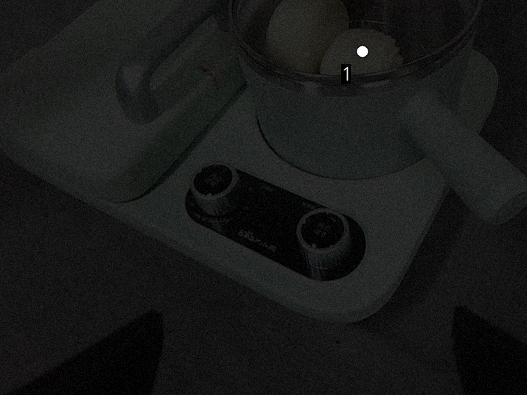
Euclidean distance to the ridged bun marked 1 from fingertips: 22.7cm
